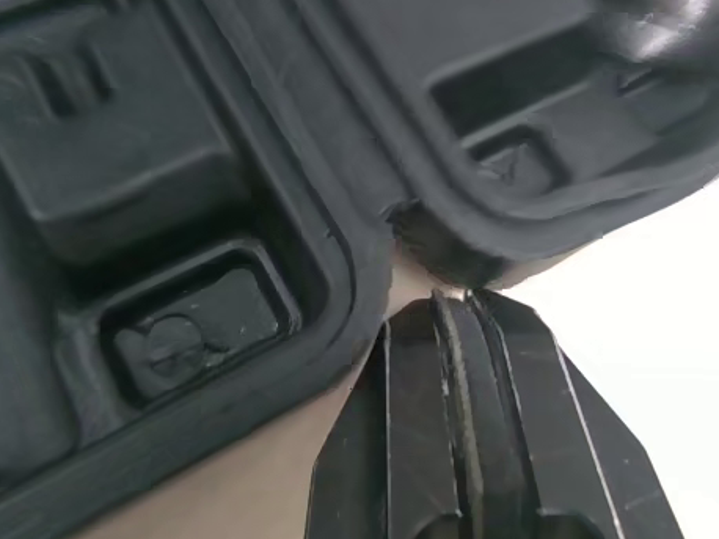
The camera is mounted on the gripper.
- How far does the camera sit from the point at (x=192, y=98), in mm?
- 115 mm
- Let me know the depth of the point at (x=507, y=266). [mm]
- 109 mm
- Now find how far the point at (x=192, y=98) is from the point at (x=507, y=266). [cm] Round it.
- 7 cm
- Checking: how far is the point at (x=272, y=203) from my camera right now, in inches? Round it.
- 4 in
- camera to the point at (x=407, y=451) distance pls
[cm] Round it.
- 6 cm
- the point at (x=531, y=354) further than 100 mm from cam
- Nope
